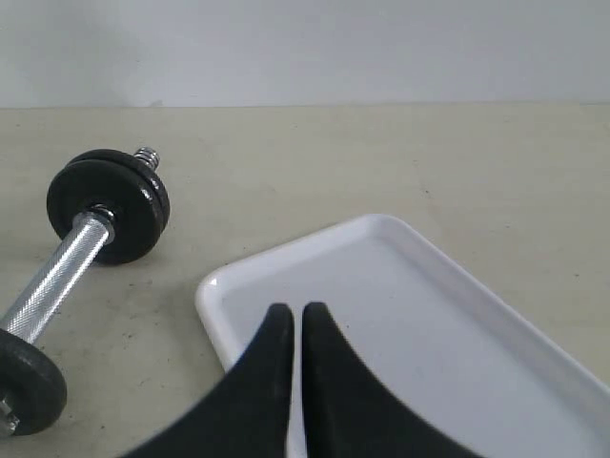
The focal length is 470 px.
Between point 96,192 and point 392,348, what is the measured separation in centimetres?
24.4

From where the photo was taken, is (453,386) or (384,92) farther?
(384,92)

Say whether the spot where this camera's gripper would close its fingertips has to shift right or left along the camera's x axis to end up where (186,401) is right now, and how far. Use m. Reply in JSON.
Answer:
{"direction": "left", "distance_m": 0.071}

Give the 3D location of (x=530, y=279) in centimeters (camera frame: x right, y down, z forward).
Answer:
(17.7, 5.5, 36.9)

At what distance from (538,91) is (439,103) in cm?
13.0

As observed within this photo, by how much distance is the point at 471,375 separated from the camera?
0.980ft

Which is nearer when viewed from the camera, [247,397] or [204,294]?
[247,397]

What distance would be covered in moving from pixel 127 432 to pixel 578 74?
2.155ft

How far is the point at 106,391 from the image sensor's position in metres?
0.295

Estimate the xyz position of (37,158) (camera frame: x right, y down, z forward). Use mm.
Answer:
(-307, -57, 547)

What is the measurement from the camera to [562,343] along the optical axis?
1.046 ft

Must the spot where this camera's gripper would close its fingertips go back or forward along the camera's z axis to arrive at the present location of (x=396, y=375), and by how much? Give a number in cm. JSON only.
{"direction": "forward", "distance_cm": 17.8}

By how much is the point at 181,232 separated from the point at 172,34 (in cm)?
30.7

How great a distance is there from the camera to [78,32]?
23.82 inches

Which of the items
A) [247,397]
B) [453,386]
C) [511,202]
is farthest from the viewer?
[511,202]

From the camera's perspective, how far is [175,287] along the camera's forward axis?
0.368 m

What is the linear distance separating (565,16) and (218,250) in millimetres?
510

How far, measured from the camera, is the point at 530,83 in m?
0.634

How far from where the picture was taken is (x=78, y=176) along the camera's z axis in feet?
1.166

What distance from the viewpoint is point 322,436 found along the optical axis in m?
0.065

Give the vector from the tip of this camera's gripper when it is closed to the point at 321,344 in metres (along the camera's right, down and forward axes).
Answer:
(0.004, -0.005, -0.027)

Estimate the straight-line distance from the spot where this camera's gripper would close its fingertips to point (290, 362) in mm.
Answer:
30

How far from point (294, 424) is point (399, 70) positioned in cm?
58.3

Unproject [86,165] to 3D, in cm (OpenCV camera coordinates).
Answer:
(-16.2, -3.2, 35.4)

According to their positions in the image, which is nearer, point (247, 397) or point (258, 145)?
point (247, 397)

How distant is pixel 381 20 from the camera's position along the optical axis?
1.930 ft

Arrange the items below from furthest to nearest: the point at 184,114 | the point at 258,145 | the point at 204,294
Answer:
the point at 184,114 → the point at 258,145 → the point at 204,294
